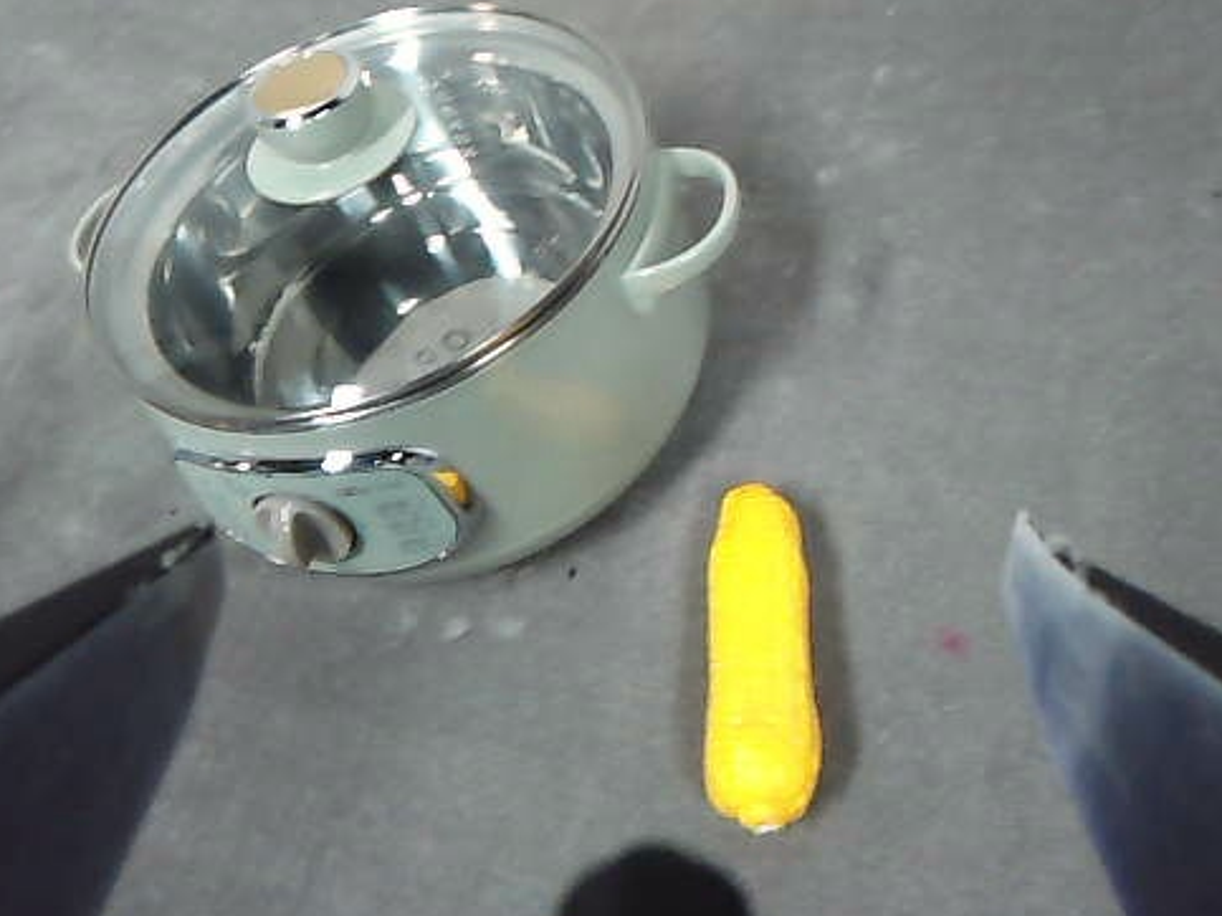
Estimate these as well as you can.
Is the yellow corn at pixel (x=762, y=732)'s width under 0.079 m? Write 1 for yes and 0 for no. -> 1
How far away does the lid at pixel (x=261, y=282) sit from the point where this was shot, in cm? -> about 52.8 cm
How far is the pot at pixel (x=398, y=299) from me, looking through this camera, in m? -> about 0.572 m
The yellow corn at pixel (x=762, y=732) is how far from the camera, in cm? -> about 39.0 cm
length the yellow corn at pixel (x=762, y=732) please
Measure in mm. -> about 130 mm
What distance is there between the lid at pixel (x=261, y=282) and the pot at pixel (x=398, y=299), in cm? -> about 6.9 cm
